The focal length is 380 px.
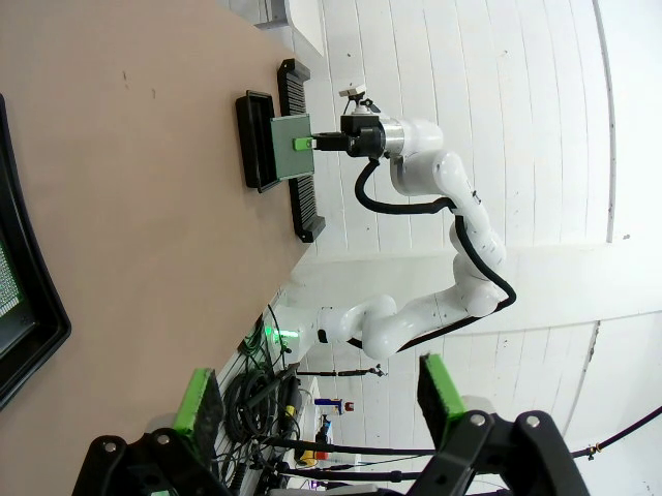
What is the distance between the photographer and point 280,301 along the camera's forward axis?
2.323m

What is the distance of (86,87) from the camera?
0.904 ft

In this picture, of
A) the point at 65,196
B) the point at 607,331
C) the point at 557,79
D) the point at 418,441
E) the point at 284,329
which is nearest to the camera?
the point at 65,196

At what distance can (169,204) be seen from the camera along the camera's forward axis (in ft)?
1.405

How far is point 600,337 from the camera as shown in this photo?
6.689 feet

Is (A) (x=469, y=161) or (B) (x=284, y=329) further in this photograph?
(A) (x=469, y=161)

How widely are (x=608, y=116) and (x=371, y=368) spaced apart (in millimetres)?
2203

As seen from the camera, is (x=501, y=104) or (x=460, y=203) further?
(x=501, y=104)

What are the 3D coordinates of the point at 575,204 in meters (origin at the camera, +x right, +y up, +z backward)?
(1.464, 0.288, -1.877)

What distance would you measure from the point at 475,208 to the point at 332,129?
1475mm

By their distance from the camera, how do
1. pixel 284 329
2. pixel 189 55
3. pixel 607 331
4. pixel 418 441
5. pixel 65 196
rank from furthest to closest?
pixel 418 441
pixel 607 331
pixel 284 329
pixel 189 55
pixel 65 196

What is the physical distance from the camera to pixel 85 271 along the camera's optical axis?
0.288 m

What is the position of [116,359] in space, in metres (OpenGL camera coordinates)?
(-0.211, -0.105, -0.318)

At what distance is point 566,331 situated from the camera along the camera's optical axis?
6.793 feet

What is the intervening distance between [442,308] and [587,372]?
80.10 inches

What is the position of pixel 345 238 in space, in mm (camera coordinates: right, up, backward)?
(98, 85, -2210)

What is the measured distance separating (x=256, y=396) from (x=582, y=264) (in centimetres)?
198.4

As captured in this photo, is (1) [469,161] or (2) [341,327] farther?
(1) [469,161]

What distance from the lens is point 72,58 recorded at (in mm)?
250

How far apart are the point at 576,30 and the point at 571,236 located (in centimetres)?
126.8

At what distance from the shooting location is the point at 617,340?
79.29 inches

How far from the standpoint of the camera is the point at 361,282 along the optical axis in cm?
219.3

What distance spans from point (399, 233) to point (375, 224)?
0.146 meters
